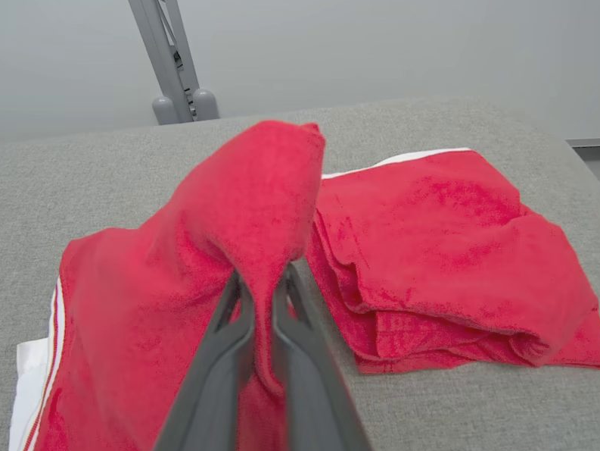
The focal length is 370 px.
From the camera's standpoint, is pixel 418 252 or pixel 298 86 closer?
pixel 418 252

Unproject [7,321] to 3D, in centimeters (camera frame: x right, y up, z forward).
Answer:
(-19.9, -6.6, 23.3)

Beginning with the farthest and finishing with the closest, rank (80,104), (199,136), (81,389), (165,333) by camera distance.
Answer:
(80,104) > (199,136) > (81,389) > (165,333)

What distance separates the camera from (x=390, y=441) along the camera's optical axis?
0.20m

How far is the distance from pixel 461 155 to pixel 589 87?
0.53 metres

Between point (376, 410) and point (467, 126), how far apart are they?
0.26 meters

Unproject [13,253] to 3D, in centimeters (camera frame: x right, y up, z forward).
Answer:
(-22.5, -2.3, 26.9)

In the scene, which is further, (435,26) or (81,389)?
(435,26)

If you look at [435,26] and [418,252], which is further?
[435,26]

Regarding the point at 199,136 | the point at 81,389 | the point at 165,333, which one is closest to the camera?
the point at 165,333

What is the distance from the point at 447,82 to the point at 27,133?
0.74m

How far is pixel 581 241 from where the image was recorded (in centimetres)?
27.9

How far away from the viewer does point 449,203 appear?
0.26m

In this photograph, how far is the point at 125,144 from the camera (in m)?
0.36

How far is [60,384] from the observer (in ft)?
0.64

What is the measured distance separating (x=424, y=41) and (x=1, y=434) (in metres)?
0.65

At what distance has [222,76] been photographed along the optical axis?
0.59m

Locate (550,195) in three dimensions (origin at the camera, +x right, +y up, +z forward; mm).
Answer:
(191, 23, 303)

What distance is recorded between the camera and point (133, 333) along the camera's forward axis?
13.3 cm

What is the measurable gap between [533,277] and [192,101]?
1.854 feet

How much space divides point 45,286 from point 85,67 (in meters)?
0.45

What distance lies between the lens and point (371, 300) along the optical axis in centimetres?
18.5

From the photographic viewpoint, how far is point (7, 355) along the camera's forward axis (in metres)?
0.22
